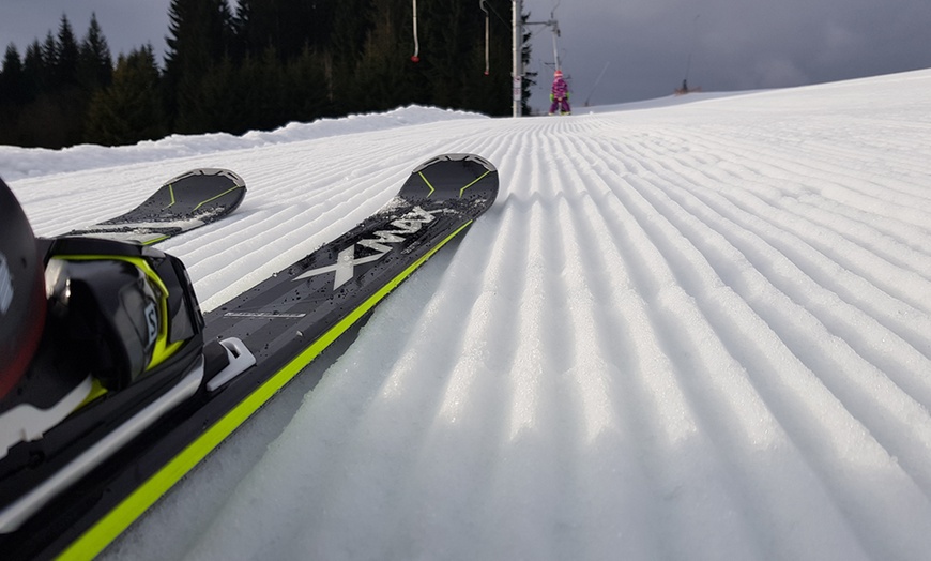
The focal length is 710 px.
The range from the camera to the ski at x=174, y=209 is 84 centimetres.
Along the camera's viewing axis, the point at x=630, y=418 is 40 centimetres out.
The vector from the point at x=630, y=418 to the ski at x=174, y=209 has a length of 64 centimetres.
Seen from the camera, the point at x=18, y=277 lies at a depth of 31 centimetres.
